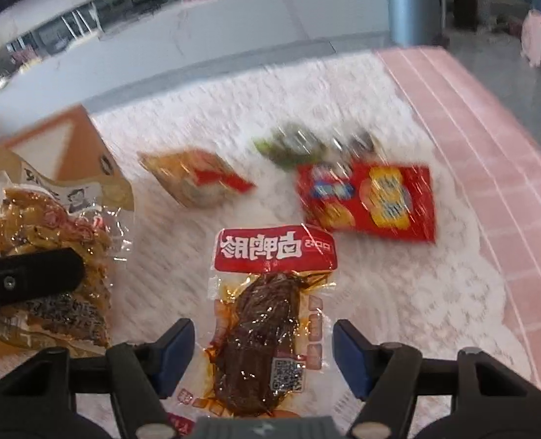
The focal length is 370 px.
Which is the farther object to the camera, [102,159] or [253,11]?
[253,11]

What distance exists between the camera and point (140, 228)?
36.9 centimetres

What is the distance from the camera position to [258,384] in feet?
0.44

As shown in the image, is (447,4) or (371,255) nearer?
(371,255)

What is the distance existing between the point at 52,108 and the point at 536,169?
2120 millimetres

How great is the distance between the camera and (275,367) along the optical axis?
0.14m

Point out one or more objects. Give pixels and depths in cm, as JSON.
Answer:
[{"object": "glossy vacuum-packed dark meat pouch", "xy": [264, 336], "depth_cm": 14.3}]

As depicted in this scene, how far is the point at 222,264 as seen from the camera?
17.9 centimetres

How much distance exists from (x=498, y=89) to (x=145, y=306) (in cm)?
139.1

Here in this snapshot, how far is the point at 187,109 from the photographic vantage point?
52.0cm

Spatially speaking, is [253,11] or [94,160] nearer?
[94,160]

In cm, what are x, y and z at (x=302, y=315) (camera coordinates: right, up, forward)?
(1.4, -4.1, 15.3)

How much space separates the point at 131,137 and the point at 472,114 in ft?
1.53

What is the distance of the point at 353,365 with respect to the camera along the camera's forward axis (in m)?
0.11

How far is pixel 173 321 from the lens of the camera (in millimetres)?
287

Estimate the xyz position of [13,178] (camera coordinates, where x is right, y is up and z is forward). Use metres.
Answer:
(-0.133, 0.024, 0.157)

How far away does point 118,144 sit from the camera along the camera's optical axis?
1.632ft

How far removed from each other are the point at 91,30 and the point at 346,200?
190.6cm
